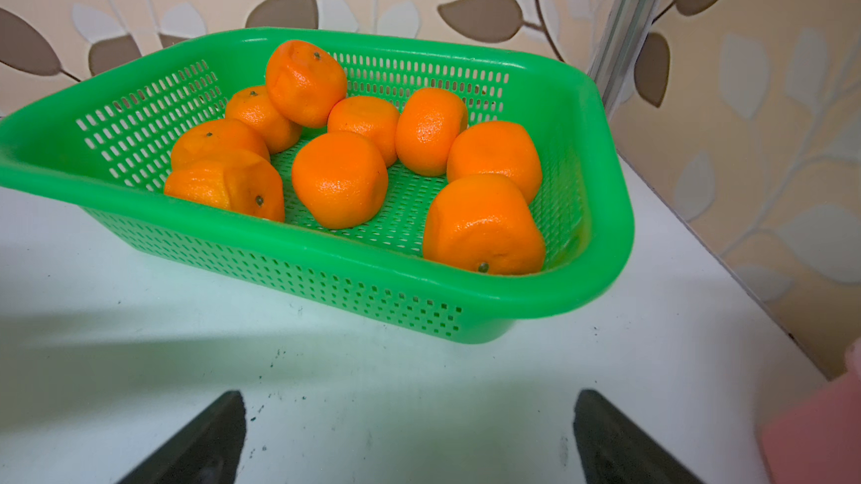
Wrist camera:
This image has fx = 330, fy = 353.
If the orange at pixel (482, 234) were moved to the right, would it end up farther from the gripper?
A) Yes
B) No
A) Yes

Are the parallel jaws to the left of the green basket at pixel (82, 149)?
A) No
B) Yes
A) No

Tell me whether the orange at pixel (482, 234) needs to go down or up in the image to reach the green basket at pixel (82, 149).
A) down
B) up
B) up

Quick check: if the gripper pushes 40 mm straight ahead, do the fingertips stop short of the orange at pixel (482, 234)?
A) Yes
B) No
A) Yes

